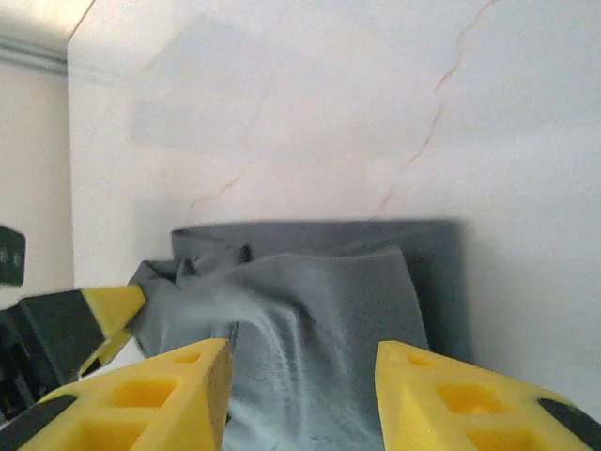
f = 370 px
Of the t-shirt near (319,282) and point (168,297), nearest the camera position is the t-shirt near (319,282).
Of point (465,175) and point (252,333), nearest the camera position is point (465,175).
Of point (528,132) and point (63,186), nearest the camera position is point (528,132).
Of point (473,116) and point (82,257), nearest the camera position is point (473,116).
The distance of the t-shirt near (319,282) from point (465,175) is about 7 centimeters.
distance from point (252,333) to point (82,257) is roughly 49 centimeters
